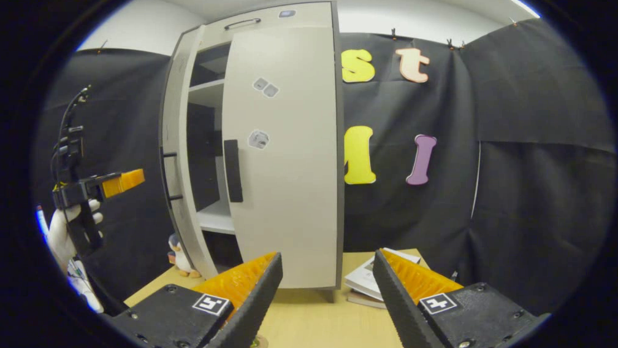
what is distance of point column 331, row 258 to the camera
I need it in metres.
0.470 metres.
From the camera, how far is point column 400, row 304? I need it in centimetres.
Estimated at 7.1 centimetres.
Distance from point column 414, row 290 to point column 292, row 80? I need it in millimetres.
Roughly 433 millimetres.
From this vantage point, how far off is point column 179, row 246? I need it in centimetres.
I'd estimate 60.9 centimetres.
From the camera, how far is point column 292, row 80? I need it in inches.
About 14.8 inches.
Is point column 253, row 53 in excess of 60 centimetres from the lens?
no
